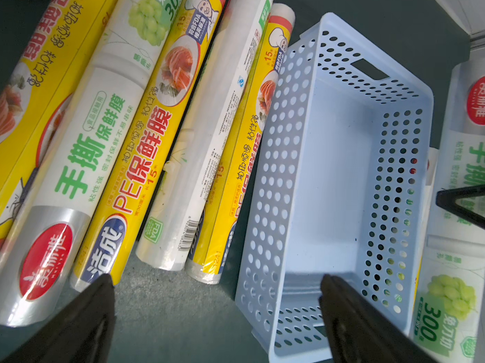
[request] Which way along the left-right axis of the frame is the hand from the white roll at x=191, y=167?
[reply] right
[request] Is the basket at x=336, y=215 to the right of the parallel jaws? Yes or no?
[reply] yes
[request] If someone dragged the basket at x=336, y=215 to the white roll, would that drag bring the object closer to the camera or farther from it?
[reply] closer
